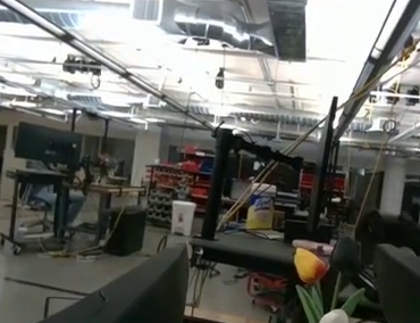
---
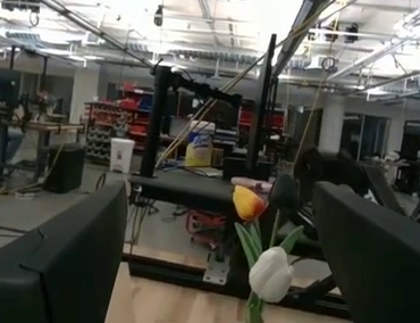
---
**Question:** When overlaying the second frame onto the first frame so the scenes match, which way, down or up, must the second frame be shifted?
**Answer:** down

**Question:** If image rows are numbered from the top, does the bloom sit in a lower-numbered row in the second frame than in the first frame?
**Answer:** yes

